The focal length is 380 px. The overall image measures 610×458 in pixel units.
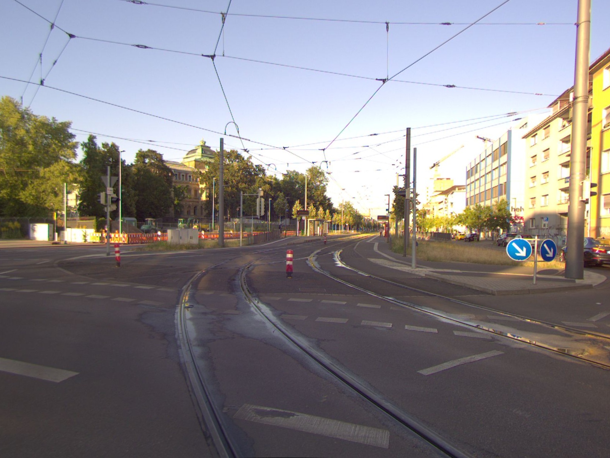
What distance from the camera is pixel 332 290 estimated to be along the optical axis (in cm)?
868

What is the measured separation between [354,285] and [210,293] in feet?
11.9

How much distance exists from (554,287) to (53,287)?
1206 centimetres

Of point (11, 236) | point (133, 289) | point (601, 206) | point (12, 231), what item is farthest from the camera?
point (12, 231)

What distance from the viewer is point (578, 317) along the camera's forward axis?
6734 mm

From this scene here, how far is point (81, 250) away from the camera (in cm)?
1984

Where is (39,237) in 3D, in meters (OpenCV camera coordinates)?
(-28.06, 0.85, 38.11)

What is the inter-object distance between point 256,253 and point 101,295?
12.4 metres

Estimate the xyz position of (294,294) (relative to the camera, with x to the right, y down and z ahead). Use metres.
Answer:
(-0.23, 1.36, 8.05)

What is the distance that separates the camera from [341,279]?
1077 cm

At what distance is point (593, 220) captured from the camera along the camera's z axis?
32.3 m

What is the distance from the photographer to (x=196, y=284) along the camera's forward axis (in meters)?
9.17

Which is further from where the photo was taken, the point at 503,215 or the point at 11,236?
the point at 503,215

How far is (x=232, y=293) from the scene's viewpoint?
8.24 metres

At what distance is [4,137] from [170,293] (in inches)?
2886

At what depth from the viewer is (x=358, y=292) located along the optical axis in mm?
8666

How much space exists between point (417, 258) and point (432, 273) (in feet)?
22.2

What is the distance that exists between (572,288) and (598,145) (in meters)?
28.8

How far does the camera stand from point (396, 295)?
850 centimetres

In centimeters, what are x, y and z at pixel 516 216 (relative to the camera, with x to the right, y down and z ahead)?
(3465, -187, 6375)

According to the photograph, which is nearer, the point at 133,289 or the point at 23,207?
the point at 133,289

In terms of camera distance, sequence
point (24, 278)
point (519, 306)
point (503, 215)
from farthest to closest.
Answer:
point (503, 215)
point (24, 278)
point (519, 306)
